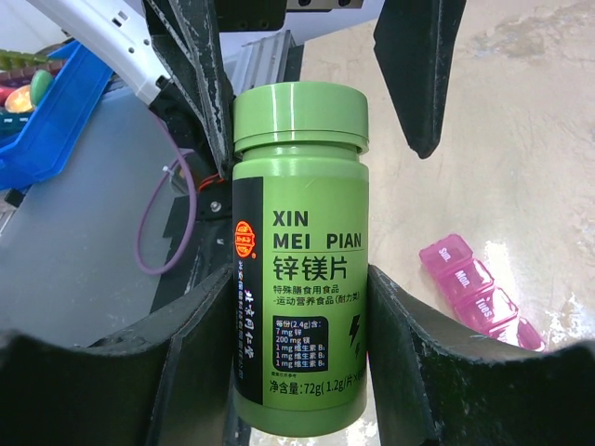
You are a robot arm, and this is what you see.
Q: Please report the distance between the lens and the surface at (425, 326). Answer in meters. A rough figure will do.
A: approx. 0.09 meters
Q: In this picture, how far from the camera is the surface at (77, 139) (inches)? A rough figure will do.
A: approx. 28 inches
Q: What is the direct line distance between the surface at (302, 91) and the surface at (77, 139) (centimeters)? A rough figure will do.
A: approx. 76 centimeters
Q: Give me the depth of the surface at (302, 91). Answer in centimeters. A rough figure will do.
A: approx. 11 centimeters
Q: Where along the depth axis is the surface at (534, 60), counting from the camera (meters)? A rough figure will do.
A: approx. 0.42 meters
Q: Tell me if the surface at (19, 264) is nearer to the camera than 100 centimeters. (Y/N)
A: Y
